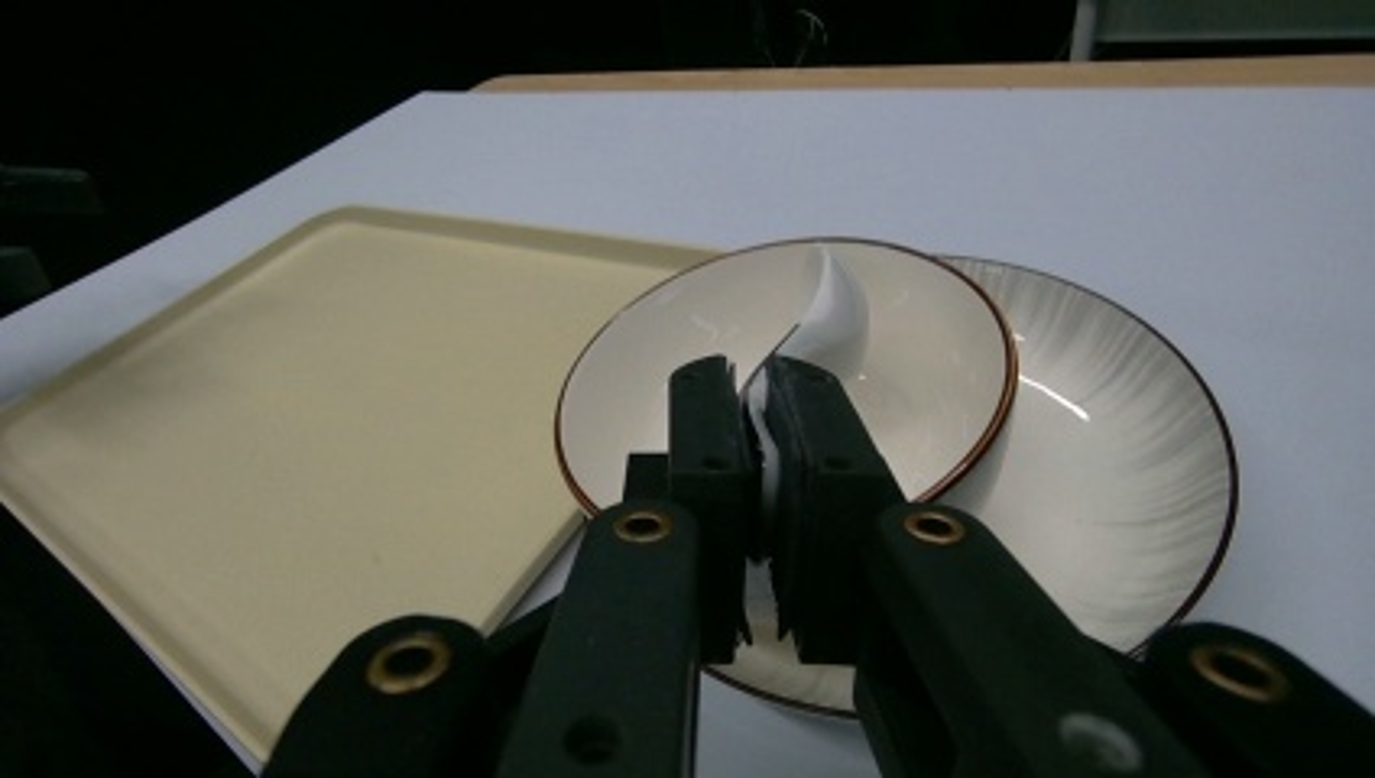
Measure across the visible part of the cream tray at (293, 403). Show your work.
Physical size ≈ 28.5 cm
Edges: (106, 604), (690, 247)
Size in the image = √((690 - 106)² + (604 - 247)²) = 684 px
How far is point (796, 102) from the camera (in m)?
0.49
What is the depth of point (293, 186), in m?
0.61
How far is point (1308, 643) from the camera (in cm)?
17.6
